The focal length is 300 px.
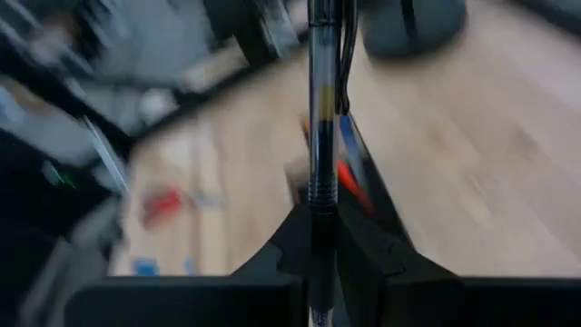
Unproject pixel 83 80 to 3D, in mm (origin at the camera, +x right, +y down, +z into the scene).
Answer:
(-383, -156, 534)

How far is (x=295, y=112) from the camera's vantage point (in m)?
0.499

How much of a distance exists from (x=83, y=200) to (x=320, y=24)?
2.711 feet

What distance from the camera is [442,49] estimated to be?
426mm

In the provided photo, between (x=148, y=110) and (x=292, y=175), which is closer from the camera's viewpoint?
(x=292, y=175)

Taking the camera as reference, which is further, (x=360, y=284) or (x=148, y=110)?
(x=148, y=110)

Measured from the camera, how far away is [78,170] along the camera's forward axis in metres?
0.709

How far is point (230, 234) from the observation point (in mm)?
420

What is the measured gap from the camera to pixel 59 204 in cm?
71.1

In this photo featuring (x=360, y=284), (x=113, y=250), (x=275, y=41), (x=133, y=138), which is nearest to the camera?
(x=360, y=284)

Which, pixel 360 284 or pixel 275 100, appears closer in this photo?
pixel 360 284

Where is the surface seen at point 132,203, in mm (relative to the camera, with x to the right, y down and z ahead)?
(-312, 73, 570)

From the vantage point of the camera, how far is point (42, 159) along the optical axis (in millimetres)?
683

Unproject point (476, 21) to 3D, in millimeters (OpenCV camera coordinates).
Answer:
(271, -211, 427)

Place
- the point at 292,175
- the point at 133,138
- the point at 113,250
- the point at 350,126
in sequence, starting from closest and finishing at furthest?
the point at 350,126, the point at 292,175, the point at 113,250, the point at 133,138

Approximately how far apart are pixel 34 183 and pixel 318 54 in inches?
33.14

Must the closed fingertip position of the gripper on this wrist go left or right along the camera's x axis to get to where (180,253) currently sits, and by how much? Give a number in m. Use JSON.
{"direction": "left", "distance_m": 0.179}

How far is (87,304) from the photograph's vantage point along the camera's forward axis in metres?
0.035

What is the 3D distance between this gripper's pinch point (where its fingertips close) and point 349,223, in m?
0.025

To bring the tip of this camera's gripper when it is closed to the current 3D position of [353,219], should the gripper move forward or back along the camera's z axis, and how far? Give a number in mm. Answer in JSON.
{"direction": "back", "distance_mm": 20}

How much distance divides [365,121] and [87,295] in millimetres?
415

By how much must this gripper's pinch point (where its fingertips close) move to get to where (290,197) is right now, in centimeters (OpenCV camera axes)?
(-1.2, 2.6, 29.8)

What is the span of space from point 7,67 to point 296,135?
488 mm

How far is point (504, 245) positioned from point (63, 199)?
2.895 ft

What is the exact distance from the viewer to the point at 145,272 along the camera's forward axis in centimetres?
45.1

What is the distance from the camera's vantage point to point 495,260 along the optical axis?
0.871 feet

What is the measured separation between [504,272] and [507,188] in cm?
8.4
